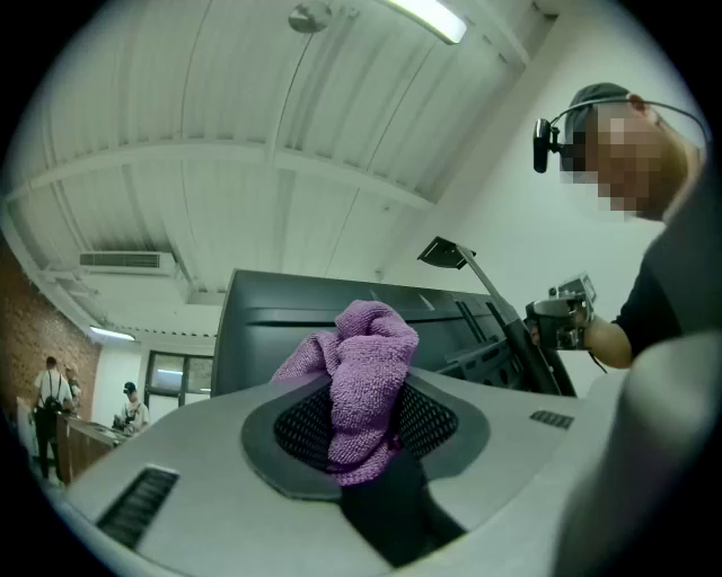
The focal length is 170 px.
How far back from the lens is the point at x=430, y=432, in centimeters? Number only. 6.7
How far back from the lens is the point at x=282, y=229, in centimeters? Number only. 147.8
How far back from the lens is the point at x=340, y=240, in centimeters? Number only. 177.8
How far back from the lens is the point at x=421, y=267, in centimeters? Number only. 164.0
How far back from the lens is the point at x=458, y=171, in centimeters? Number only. 123.6
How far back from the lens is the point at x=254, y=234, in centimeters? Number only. 142.4
